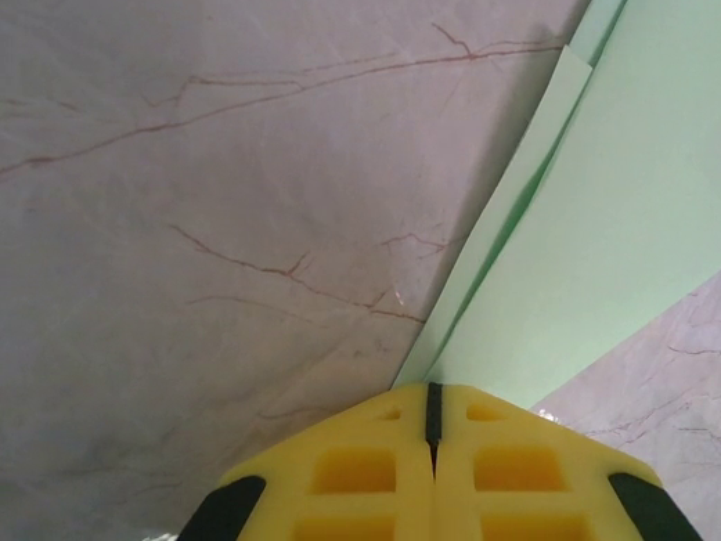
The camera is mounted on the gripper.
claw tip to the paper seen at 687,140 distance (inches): 2.9
